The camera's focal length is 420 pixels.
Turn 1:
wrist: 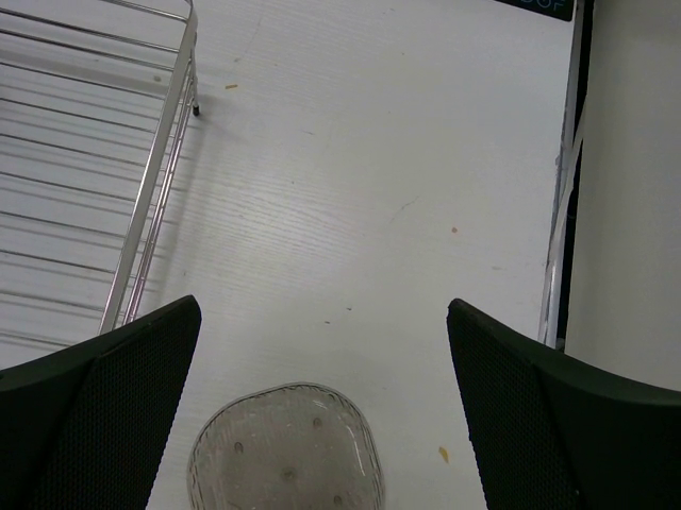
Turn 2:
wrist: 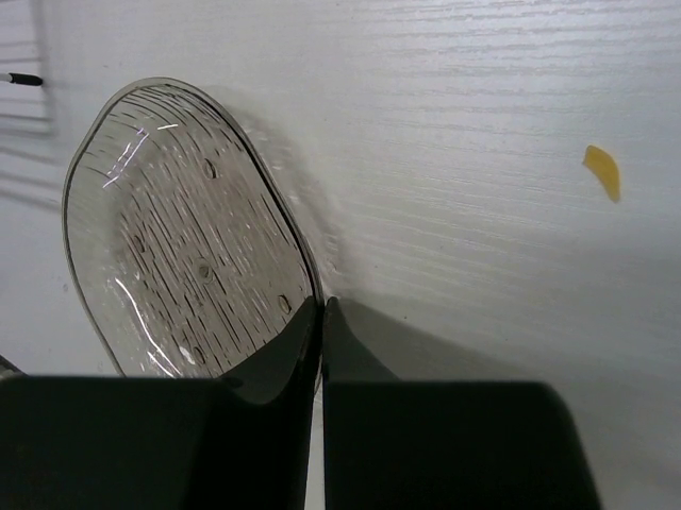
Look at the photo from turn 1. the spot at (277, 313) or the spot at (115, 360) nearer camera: spot at (115, 360)
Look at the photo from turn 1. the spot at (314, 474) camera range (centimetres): 34
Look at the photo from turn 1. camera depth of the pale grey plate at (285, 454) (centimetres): 34
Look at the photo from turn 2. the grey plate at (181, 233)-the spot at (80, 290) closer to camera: grey plate at (181, 233)
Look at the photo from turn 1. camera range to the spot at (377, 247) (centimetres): 37
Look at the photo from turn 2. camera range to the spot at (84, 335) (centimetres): 27
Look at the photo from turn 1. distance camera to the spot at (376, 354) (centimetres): 36
